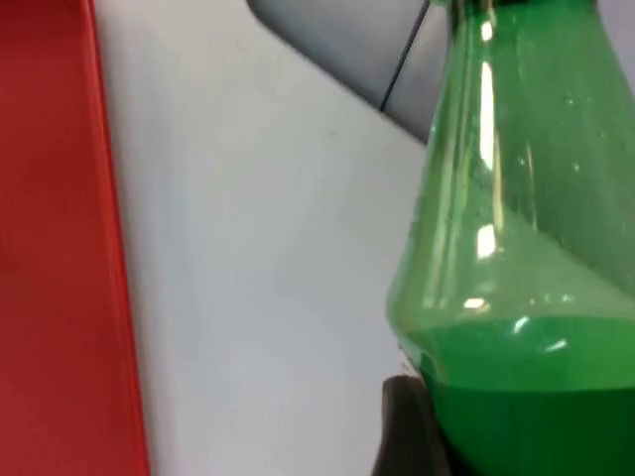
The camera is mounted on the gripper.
1. Guess how far point <79, 200> is from the lens.
a) 0.726 metres
b) 1.034 metres
c) 0.358 metres
d) 0.510 metres
c) 0.358 metres
2. Is point <416, 105> nearer than 0.7 metres to the camera or not?
a) Yes
b) No
a) Yes
3. How far does the camera sit from point <275, 250>?
a) 0.367 metres
b) 0.097 metres
c) 0.189 metres
d) 0.712 metres
a) 0.367 metres
4. Going by depth from the camera, is point <346, 213> the nearer one relative to point <478, 450>?
a) Yes
b) No
b) No
5. Could you estimate how much farther point <370, 286> is from the camera than point <469, 434>?
a) 0.586 metres
b) 0.271 metres
b) 0.271 metres
